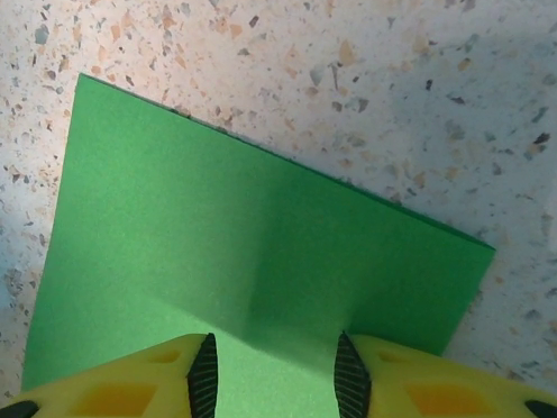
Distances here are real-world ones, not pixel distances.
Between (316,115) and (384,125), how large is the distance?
0.013 m

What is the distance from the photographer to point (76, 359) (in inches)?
4.98

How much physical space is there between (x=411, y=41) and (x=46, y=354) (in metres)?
0.130

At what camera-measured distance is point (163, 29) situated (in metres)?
0.094

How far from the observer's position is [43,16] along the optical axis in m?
0.105

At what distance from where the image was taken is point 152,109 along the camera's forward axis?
0.099 metres

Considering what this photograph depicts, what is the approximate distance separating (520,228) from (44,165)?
0.112 m

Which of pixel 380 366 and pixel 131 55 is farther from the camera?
pixel 131 55

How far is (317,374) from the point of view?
99mm

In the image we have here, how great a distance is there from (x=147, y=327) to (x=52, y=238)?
37mm

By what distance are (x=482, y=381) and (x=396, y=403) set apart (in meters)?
0.016

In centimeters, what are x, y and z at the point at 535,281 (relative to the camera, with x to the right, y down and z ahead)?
(4.5, 1.3, 7.8)

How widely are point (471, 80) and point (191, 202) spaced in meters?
0.062

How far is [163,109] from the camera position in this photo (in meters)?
0.098

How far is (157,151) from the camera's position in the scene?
0.101 m

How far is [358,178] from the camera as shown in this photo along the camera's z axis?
0.085 m

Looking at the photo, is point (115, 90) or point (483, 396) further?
point (115, 90)

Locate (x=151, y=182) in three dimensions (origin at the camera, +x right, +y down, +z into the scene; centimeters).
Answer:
(-3.0, -0.6, 10.4)

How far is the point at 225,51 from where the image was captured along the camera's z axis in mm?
90

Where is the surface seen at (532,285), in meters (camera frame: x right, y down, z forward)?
(0.045, 0.014, 0.079)

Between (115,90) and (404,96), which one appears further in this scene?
(115,90)
